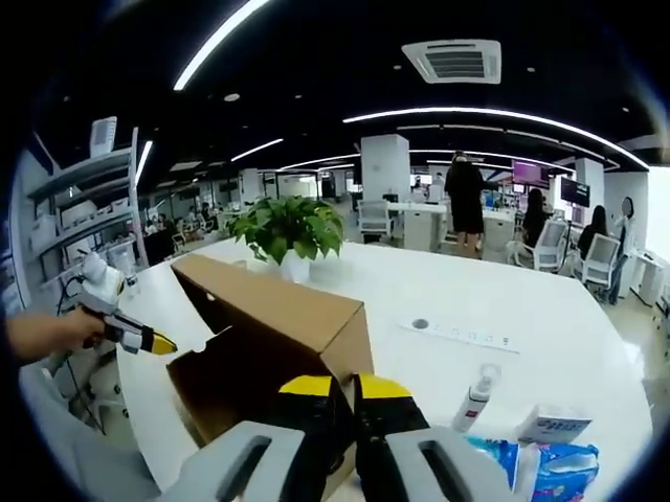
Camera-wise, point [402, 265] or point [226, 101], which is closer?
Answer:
point [402, 265]
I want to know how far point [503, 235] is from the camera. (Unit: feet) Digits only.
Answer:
8
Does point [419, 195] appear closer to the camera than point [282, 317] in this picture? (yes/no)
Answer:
No.
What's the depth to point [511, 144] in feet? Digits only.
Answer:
14
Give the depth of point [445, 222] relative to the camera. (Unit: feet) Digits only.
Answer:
10
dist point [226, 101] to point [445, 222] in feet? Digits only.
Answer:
13
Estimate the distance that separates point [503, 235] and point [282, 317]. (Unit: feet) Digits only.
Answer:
10
